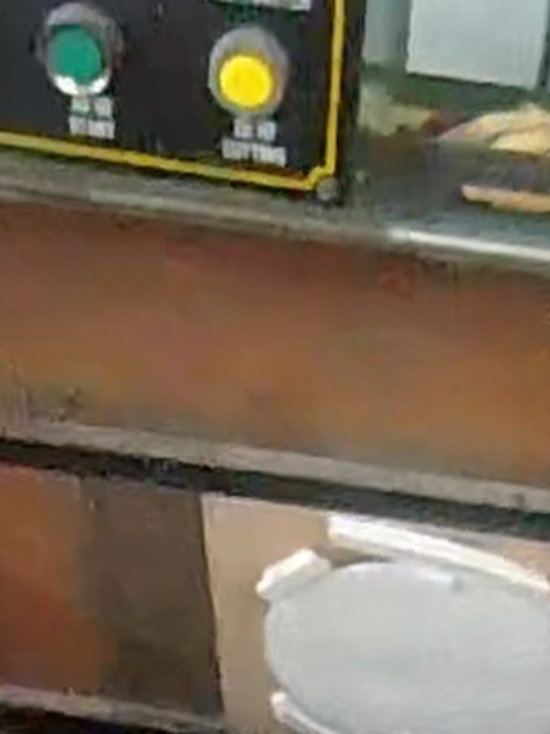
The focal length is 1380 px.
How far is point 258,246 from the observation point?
2.775ft

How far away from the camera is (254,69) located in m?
0.48

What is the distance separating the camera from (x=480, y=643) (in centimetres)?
99.1

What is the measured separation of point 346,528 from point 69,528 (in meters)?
0.28

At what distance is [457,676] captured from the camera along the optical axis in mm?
1012

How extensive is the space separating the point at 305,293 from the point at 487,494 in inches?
6.64

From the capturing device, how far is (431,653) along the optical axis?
3.288 ft

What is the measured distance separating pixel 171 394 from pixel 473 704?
1.146 ft

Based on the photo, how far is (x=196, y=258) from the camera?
2.804 feet

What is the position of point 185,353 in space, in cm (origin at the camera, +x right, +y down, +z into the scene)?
(-5.4, -0.7, 87.1)

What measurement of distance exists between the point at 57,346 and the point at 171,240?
0.10 metres

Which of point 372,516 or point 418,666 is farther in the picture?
point 418,666

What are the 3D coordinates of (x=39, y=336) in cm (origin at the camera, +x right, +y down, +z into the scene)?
(-14.4, -1.7, 88.0)

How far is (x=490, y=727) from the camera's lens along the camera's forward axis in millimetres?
1029

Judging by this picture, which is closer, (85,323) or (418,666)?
(85,323)

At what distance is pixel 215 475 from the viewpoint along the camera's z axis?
0.89 metres

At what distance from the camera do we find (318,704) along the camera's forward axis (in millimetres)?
1038

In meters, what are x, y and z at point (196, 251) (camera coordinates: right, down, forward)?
(-0.046, -0.068, 0.854)

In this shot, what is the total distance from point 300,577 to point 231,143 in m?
0.48
